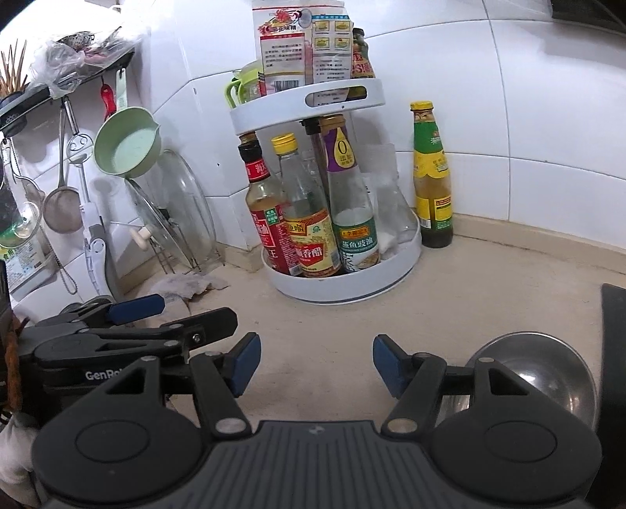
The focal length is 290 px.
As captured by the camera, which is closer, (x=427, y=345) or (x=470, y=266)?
(x=427, y=345)

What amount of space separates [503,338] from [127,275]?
84.3 cm

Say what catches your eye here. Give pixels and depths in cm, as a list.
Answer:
- steel bowl (547, 376): 15.3 cm
- green-labelled bottle (432, 175): 44.4 cm

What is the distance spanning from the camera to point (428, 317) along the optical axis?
15.24 inches

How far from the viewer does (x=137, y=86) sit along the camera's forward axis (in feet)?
1.884

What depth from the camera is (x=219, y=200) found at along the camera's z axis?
577mm

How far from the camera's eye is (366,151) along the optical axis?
41.6 centimetres

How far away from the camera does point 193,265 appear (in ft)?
2.050

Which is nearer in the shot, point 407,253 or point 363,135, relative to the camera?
point 407,253

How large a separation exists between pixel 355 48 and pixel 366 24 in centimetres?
20.1

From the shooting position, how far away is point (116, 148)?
538mm

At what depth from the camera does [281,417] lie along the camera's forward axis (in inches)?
12.18

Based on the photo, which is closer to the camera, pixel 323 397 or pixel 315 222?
pixel 323 397

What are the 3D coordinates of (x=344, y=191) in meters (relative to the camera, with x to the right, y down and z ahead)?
(0.039, -0.109, 0.386)

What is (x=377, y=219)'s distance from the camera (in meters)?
0.474

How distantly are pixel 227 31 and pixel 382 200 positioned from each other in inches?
18.15

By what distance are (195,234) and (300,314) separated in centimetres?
30.9

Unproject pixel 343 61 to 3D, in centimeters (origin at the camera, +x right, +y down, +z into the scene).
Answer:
(3.4, -25.8, 29.0)
